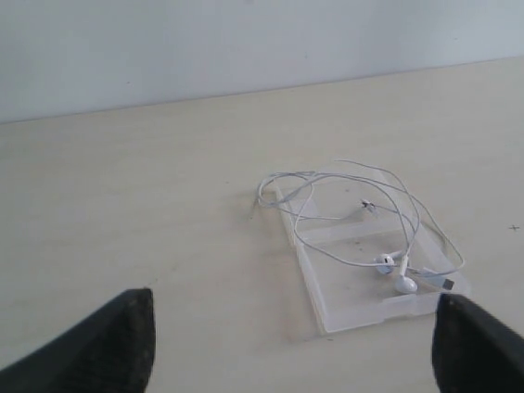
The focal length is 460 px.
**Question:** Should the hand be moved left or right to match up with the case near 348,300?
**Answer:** Right

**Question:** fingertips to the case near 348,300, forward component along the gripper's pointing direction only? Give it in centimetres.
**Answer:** 19.1 cm

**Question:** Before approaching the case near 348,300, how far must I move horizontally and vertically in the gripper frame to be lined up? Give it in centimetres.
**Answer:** Right by 3.8 cm / down by 11.6 cm

